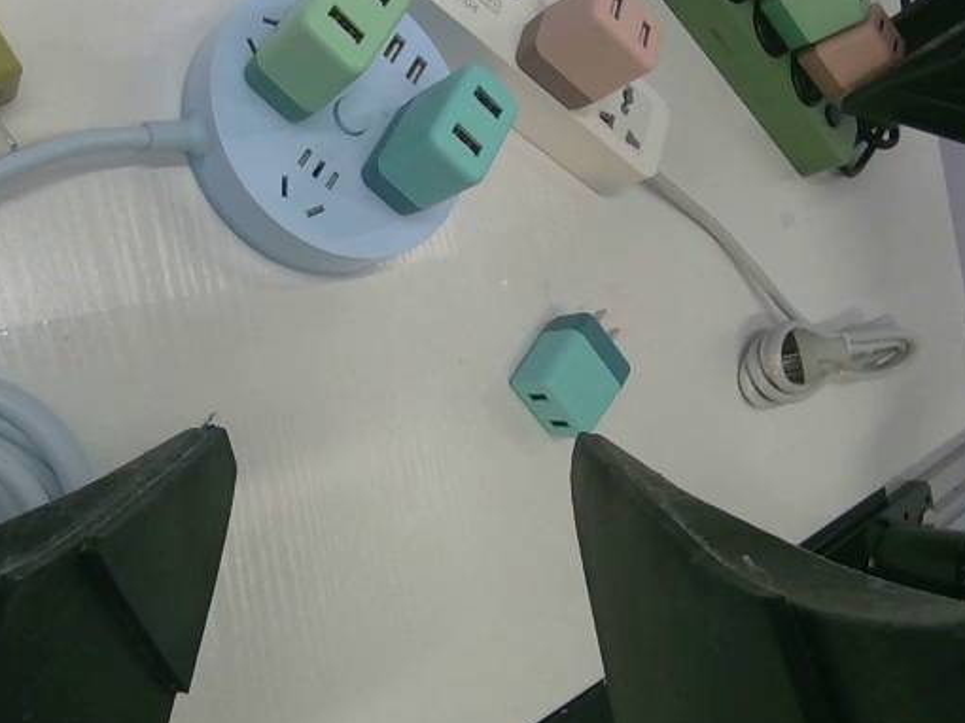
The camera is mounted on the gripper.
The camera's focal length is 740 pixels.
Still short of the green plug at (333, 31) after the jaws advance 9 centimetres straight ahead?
yes

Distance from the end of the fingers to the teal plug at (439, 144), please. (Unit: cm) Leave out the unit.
12.2

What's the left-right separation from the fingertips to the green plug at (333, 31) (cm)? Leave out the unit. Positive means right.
-2.4

